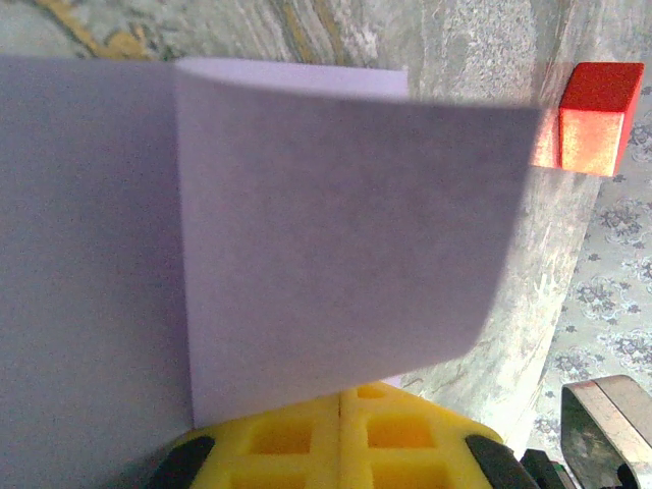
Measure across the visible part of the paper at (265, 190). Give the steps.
Actual span ≈ 5.4 cm
Edges: (262, 409), (268, 66)
Span in pixels = √((268 − 262)² + (409 − 66)²) = 343 px
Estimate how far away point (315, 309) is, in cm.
5.9
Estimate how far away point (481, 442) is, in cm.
6.0
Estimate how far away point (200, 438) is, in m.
0.06
